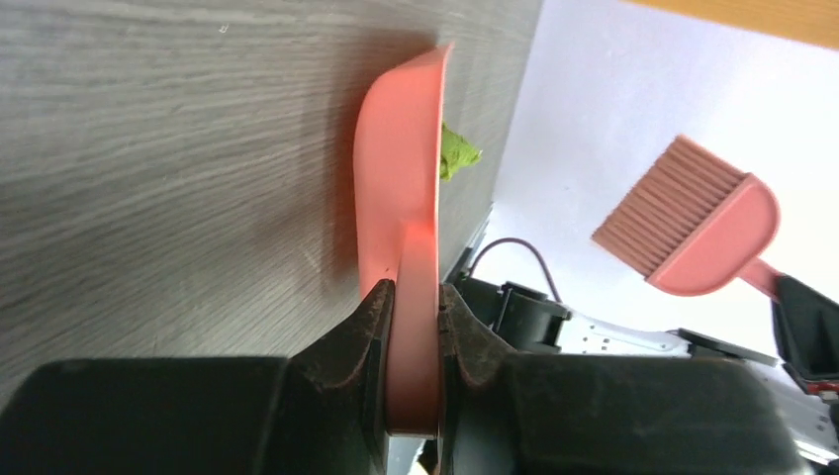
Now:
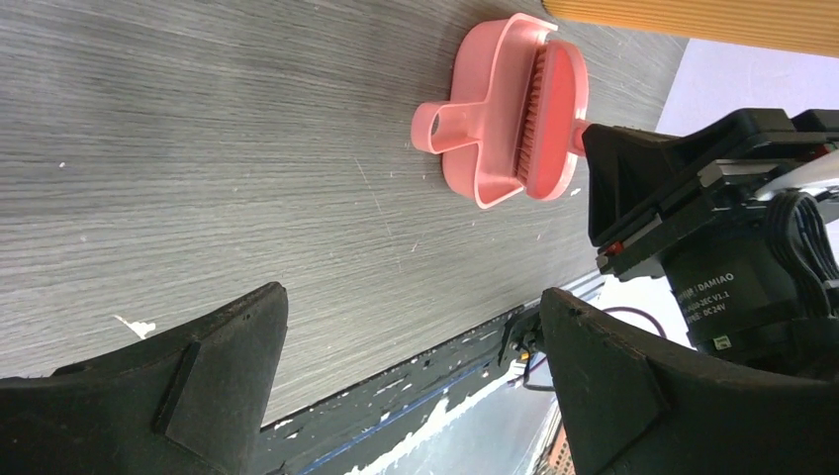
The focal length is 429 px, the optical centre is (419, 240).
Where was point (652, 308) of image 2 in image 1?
[536, 239]
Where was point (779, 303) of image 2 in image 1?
moved
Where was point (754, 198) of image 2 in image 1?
moved
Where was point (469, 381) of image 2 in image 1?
hidden
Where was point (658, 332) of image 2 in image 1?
[543, 259]
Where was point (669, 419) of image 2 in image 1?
on the gripper
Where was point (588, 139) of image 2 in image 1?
moved
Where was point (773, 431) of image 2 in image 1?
on the gripper
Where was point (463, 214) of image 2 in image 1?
hidden
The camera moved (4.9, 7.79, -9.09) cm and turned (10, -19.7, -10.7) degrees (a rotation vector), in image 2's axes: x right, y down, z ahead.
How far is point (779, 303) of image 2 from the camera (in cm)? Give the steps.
In image 1: it moved, so can't triangulate
Estimated depth ≈ 15.5 cm
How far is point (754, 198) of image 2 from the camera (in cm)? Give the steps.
In image 1: it moved, so can't triangulate
Estimated depth ≈ 15.7 cm
